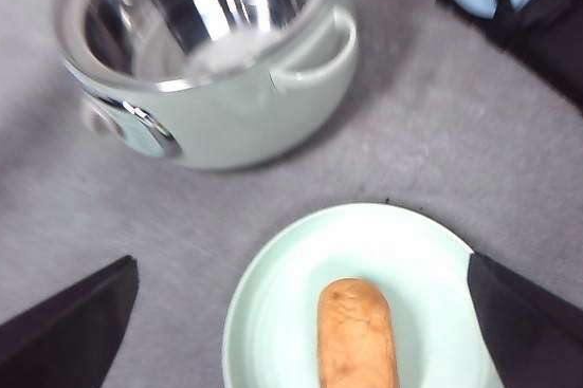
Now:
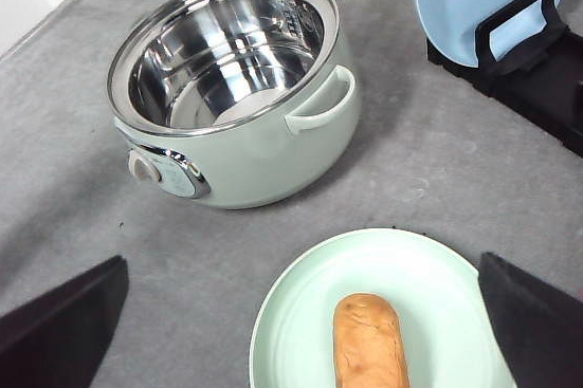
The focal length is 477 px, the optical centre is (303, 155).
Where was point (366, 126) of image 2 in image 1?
[361, 78]
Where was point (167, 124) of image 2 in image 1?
[129, 69]
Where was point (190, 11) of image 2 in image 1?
out of view
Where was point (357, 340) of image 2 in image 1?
[344, 337]
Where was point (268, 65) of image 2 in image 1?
[251, 1]
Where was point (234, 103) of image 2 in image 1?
[210, 41]
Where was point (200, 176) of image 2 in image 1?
[168, 134]
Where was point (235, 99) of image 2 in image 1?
[211, 38]
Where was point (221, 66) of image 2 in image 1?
out of view
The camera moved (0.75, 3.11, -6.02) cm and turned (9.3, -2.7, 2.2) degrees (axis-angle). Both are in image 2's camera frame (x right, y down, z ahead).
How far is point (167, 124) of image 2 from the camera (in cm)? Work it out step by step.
In image 1: (129, 69)
Lens distortion: small
Corrected for the turn = (129, 69) rotated by (-9.3, 2.7, -2.2) degrees = (155, 154)
Parallax in y = 154 − 124 = 30 px
Pixels from centre = 154 − 155 = -1 px
Depth = (focal length × move down − pixels from centre × move ahead) / parallax = (477 × 3.11 − (-1) × (-6.02)) / 30 = (1483.47 − 6.02) / 30 = 1477.45 / 30 = 49.2 cm
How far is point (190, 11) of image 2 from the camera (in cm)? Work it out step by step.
In image 1: out of view, so can't triangulate
Estimated depth ≈ 51.9 cm
